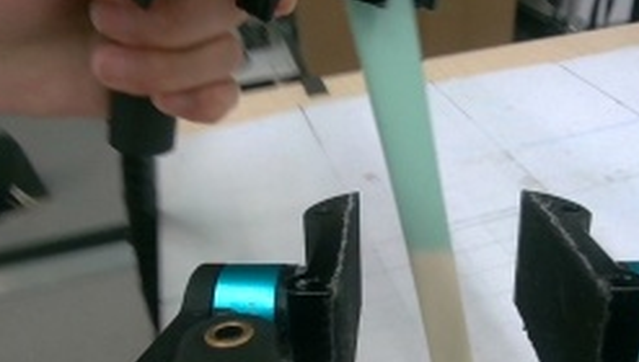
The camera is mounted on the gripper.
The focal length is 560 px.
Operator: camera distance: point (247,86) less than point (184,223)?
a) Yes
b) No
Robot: b)
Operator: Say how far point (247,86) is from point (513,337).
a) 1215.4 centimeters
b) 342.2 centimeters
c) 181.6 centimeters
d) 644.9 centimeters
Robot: c)
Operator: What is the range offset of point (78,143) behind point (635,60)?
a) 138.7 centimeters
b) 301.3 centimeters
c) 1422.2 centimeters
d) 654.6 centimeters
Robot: a)
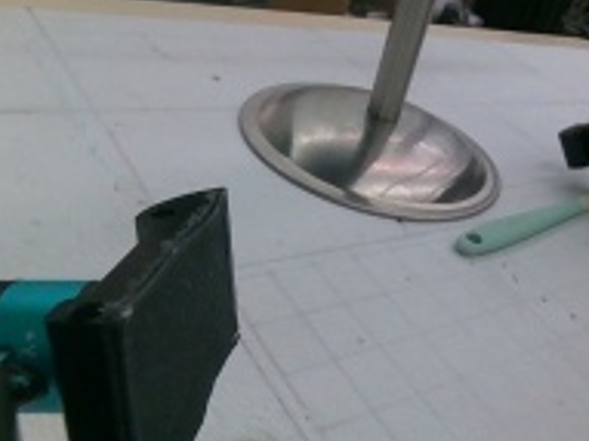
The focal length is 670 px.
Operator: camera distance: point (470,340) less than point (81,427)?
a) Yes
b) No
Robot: b)
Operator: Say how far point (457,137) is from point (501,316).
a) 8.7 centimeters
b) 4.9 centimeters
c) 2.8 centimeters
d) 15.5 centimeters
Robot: d)
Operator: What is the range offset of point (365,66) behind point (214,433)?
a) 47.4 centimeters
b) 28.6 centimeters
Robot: b)
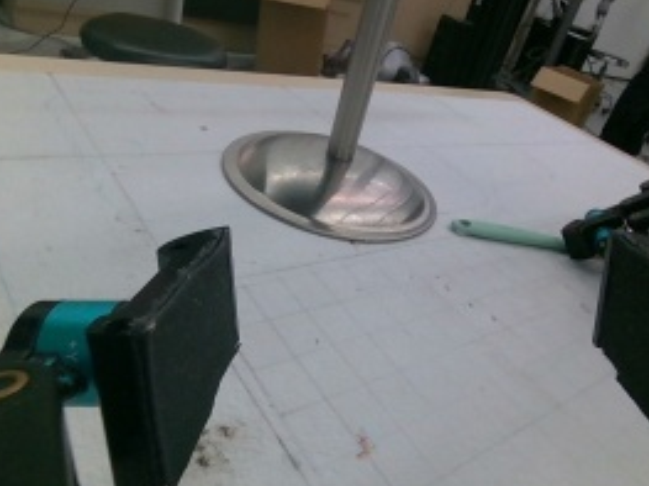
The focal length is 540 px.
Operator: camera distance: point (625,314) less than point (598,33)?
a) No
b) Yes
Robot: b)
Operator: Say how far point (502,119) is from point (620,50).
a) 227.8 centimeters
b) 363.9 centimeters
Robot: b)
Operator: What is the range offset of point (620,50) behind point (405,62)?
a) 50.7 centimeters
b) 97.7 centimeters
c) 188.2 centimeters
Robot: b)
